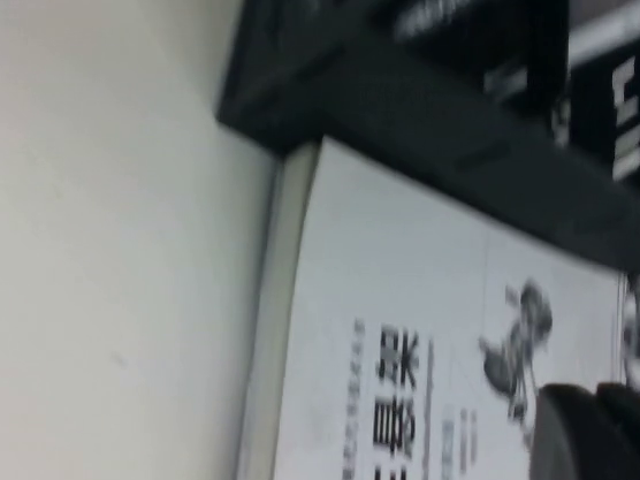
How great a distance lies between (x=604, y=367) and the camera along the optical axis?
406 millimetres

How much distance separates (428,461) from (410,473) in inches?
0.49

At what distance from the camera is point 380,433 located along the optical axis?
28.5 cm

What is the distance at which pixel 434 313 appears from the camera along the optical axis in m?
0.320

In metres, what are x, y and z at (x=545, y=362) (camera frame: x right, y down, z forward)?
(0.118, 0.064, 0.367)

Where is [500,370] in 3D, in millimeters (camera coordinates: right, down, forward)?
(88, 64, 341)

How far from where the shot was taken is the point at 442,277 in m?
0.328

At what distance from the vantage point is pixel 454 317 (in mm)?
328

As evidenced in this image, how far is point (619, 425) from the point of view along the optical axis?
0.312 feet

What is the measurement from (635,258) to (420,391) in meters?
0.166

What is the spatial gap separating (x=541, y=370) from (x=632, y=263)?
0.288 ft

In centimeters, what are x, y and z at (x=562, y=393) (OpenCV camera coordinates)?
(3.7, 2.3, 10.6)

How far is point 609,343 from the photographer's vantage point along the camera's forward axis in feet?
1.360

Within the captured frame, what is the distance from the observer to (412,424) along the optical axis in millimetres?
297

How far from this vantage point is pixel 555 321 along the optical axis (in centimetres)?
38.1

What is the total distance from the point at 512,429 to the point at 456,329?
0.193 ft

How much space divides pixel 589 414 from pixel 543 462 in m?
0.015
